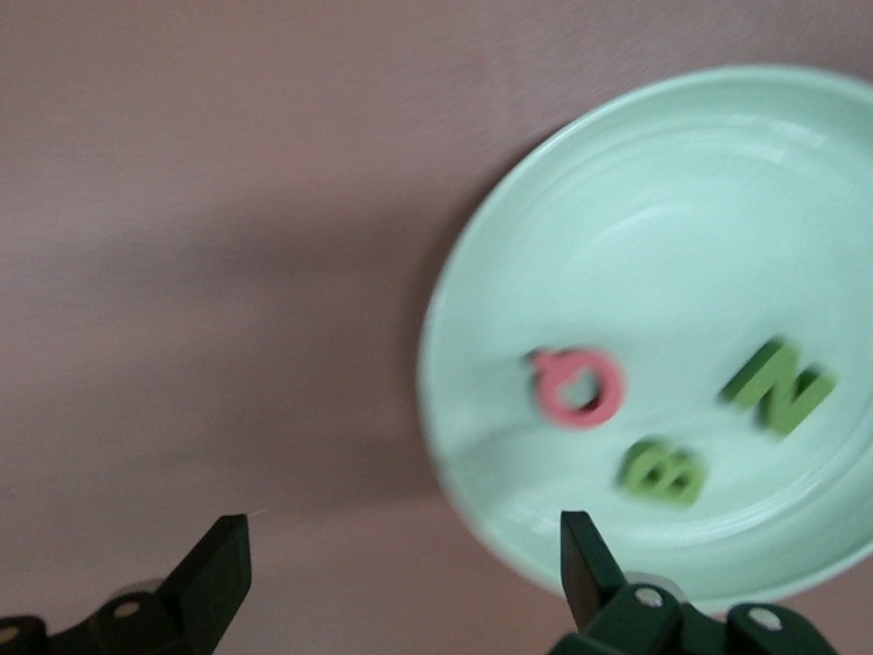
Tell me the along-axis distance from the gripper's tips to the mint green plate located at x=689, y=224.
1) 3.5 centimeters 2) 0.4 centimeters 3) 0.9 centimeters 4) 1.8 centimeters
Answer: 1) 3.5 centimeters
For a straight-on approach to the mint green plate, what lateral and vertical repositioning does the gripper need first?
1) 10.1 centimeters right / 9.4 centimeters up 2) 10.1 centimeters left / 9.4 centimeters down 3) 10.1 centimeters right / 9.4 centimeters down 4) 10.1 centimeters left / 9.4 centimeters up
Answer: 1) 10.1 centimeters right / 9.4 centimeters up
